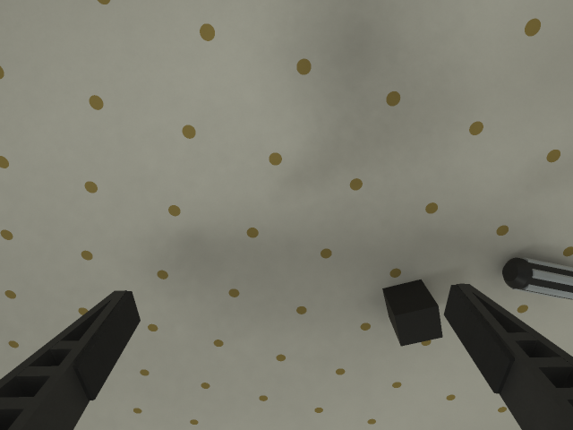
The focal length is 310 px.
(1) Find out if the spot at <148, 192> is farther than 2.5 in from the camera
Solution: Yes
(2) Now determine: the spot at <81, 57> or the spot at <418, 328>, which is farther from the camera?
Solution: The spot at <418, 328>
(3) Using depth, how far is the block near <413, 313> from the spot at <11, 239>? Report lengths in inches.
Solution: Roughly 8.3 in
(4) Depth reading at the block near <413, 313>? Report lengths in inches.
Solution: Roughly 6.0 in
